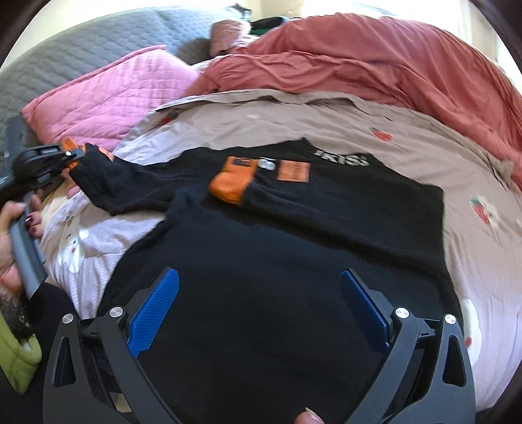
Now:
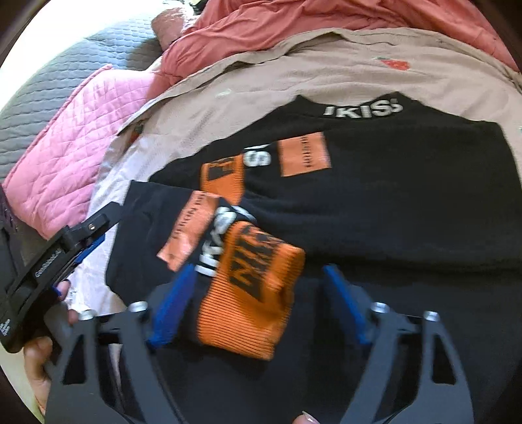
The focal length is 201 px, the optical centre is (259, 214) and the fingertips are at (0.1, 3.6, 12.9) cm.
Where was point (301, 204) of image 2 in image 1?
[284, 194]
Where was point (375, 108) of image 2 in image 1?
[347, 159]
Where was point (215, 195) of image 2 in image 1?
[236, 174]
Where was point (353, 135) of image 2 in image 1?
[328, 170]
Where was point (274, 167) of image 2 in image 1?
[274, 173]
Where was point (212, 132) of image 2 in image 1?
[237, 141]
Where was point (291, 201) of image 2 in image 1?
[278, 191]
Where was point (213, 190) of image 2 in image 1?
[234, 172]
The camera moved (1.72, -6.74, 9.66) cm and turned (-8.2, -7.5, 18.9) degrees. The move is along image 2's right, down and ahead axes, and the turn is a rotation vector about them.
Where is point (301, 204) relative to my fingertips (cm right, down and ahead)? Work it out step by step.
In image 1: (284, 194)
Lens distortion: small
Without the rotation = (284, 194) rotated by (8.2, 7.5, -18.9) degrees = (299, 152)
Parallax in y = 152 - 204 = -52 px
Pixels from centre = 152 - 214 = -62 px
Depth = (focal length × move down - pixels from centre × move ahead) / parallax = (201 × (-6.74) - (-62) × 9.66) / (-52) = (-1354.74 - (-598.92)) / (-52) = -755.82 / (-52) = 14.5 cm
Right of the camera = (x - centre x) × depth / focal length = (301 - 259) × 14.5 / 201 = 3.0 cm
Down from the camera = (y - centre y) × depth / focal length = (204 - 214) × 14.5 / 201 = -0.7 cm
Offset = (right, down, depth) - fingertips = (3.0, -0.7, 14.5) - (0.1, 3.6, 12.9) = (2.9, -4.3, 1.6) cm
Between the fingers? no
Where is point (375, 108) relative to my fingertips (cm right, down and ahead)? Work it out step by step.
In image 1: (347, 159)
Lens distortion: too large to triangulate
Depth by eye ≈ 16.4 cm
Right of the camera ≈ 12.2 cm
Down from the camera ≈ -11.2 cm
Offset = (right, down, depth) - fingertips = (12.2, -11.2, 16.4) - (0.1, 3.6, 12.9) = (12.1, -14.8, 3.5) cm
Between the fingers? no
